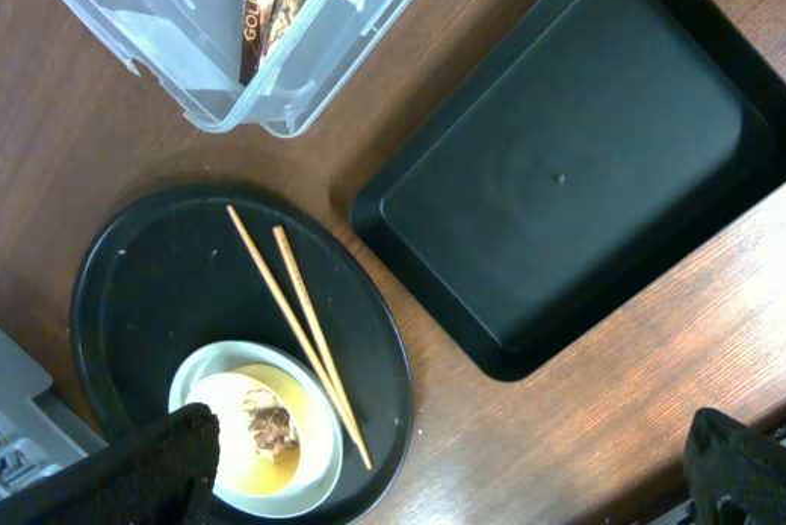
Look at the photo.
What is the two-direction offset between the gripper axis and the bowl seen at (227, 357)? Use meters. Go 0.21 meters to the left and 0.21 meters down.
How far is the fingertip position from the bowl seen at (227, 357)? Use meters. That's about 0.42 meters.
